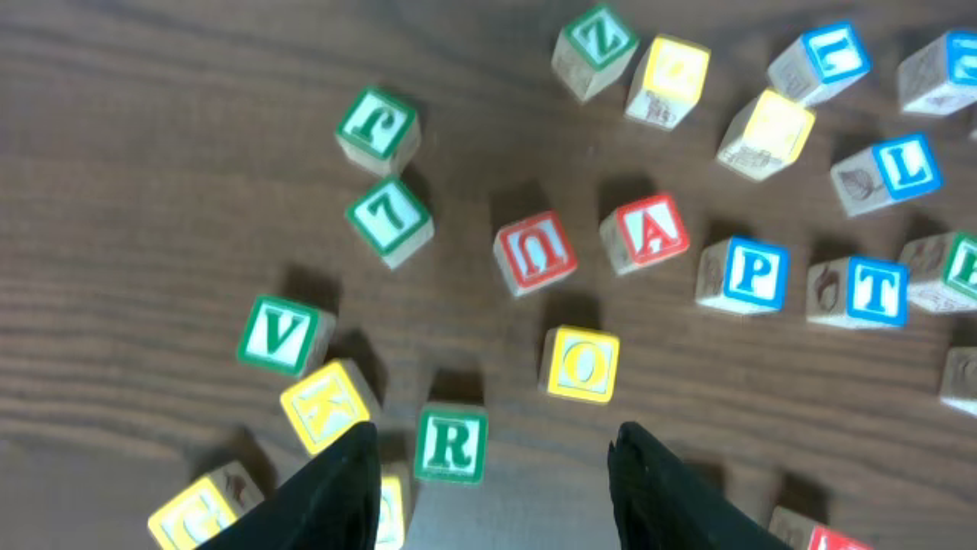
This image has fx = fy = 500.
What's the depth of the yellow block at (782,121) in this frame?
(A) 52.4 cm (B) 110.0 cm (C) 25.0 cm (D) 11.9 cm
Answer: C
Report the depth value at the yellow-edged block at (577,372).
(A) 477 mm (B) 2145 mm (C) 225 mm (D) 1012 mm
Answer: C
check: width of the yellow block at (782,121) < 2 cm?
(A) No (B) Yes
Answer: A
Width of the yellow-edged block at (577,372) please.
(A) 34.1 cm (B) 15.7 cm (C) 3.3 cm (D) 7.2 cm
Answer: C
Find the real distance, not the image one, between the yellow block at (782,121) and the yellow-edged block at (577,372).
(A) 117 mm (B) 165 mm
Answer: B
